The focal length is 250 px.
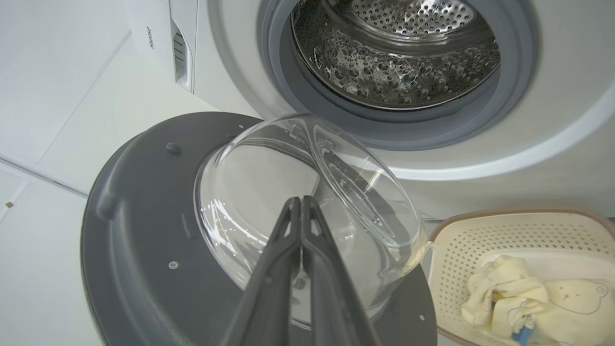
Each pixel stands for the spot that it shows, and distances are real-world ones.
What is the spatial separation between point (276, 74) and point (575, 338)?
1.911ft

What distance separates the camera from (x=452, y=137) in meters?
0.372

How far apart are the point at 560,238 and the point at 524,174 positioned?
14.6 cm

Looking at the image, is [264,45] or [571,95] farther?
[264,45]

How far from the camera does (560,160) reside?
0.300m

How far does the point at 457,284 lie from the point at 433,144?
30.5 cm

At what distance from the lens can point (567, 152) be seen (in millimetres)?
286

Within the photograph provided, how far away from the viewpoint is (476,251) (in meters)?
0.501

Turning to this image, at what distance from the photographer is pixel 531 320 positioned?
380 millimetres

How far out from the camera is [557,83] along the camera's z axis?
8.82 inches

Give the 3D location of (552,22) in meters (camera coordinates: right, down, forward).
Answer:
(0.192, -0.118, 0.186)

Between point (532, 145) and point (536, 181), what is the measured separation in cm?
7.0

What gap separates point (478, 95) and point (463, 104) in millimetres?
25

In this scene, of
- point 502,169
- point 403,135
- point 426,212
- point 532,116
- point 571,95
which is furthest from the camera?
point 426,212

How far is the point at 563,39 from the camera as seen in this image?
19.2 centimetres

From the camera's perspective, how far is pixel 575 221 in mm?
354

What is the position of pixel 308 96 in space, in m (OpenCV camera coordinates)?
(0.001, -0.127, 0.412)

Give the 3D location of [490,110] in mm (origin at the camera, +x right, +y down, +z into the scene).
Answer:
(222, -75, 301)

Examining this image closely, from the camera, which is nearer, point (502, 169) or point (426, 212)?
point (502, 169)

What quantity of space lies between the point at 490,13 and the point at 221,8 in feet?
0.999

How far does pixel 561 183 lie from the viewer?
32.1cm

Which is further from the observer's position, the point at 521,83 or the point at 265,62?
the point at 265,62

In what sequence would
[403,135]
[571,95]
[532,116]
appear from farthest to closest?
1. [403,135]
2. [532,116]
3. [571,95]
